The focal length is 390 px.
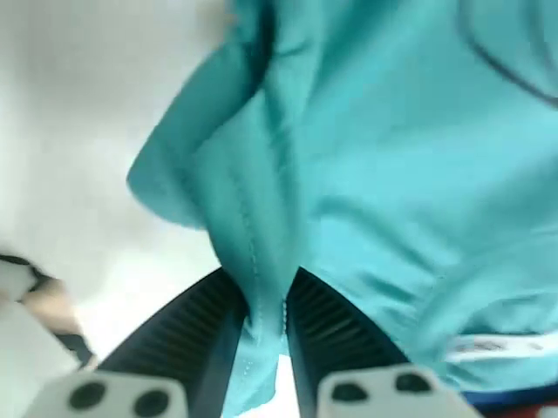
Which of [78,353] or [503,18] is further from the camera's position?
[78,353]

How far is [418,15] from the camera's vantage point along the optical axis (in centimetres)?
12.3

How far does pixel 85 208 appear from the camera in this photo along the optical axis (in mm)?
168

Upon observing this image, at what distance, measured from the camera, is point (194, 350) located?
88 mm

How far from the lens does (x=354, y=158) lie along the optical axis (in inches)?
5.79

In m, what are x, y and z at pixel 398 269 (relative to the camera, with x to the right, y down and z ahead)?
(0.047, 0.026, 0.168)

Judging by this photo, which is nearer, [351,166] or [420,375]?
[420,375]

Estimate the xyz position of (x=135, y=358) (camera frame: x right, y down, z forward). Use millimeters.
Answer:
(-33, 32, 84)

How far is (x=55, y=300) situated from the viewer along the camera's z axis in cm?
19.0

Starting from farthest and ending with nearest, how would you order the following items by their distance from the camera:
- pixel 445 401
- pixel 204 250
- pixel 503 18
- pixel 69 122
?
pixel 204 250 > pixel 69 122 > pixel 503 18 > pixel 445 401

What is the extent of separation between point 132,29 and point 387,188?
0.357ft

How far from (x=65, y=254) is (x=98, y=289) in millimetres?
22

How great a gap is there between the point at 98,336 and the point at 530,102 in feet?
0.710

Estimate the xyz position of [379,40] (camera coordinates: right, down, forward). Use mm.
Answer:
(29, -53, 124)

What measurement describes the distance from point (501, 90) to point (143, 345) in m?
0.136

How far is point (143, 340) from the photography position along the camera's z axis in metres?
0.090

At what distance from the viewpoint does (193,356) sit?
3.42 inches

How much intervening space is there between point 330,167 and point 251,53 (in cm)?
4.9

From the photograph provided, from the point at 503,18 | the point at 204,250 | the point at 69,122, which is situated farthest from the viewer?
the point at 204,250

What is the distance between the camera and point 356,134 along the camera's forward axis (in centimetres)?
14.2

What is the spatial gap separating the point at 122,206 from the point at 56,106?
46mm

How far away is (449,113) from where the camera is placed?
0.139 m

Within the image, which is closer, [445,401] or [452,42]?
[445,401]
